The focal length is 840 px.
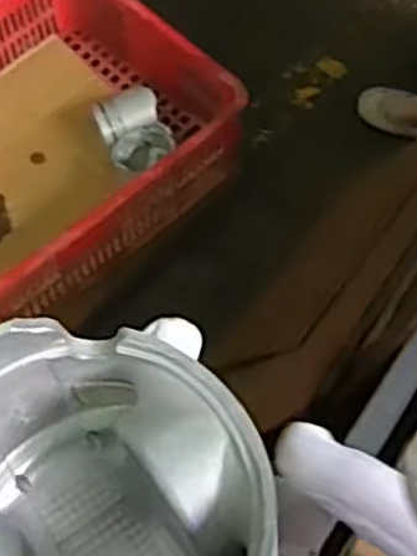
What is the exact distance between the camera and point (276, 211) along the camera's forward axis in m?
1.389

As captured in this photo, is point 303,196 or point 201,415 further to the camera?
point 303,196

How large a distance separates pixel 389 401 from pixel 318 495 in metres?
0.305

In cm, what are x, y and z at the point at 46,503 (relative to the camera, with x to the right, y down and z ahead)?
(-4.8, 6.6, 25.0)

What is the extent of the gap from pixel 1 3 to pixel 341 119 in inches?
24.12

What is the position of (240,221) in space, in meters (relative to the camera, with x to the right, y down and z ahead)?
(0.052, -0.094, 1.400)

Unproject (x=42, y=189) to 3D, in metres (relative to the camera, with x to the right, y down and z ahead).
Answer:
(-0.252, -0.135, 1.265)

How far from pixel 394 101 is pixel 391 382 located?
1.025m

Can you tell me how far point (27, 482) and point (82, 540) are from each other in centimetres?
2.3

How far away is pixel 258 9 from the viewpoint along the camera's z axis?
7.195 feet

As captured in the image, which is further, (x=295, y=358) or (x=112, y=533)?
(x=295, y=358)

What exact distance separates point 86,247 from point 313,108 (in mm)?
621

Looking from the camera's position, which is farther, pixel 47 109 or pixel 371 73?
pixel 371 73

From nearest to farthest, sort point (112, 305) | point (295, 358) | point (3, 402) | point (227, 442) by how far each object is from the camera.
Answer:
point (227, 442)
point (3, 402)
point (295, 358)
point (112, 305)

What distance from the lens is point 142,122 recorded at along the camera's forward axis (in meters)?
1.209

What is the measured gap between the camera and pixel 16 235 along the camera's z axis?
1.201 m

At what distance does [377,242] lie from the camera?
103.9cm

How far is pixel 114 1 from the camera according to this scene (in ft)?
3.993

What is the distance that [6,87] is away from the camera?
1337 millimetres

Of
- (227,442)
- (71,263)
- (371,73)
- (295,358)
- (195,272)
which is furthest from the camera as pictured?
(371,73)

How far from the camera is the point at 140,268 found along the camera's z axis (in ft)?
4.096

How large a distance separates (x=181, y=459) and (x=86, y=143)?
1124 millimetres

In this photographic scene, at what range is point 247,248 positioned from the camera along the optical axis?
139.4 cm
